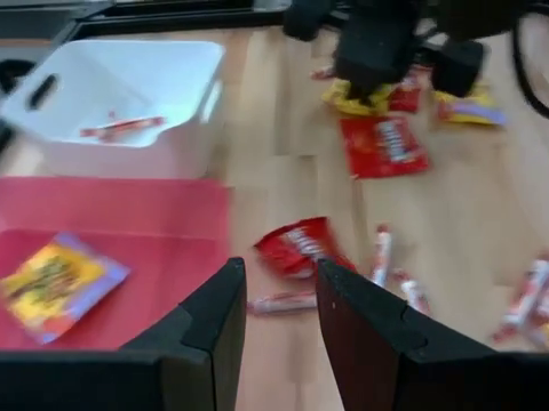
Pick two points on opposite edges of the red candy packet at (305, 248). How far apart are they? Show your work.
Real size ≈ 6.2 cm
Opposite edges: (260, 256), (336, 243)
Apparent size = √((336 − 260)² + (256 − 243)²) = 77 px
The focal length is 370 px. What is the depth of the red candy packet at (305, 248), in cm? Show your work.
Distance = focal length × real size ÷ apparent size = 370 × 6.2 ÷ 77 = 29.8 cm
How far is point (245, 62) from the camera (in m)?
0.50
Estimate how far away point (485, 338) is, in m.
0.26
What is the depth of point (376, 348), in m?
0.07
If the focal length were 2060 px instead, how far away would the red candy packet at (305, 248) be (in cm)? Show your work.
Distance = focal length × real size ÷ apparent size = 2060 × 6.2 ÷ 77 = 165.9 cm
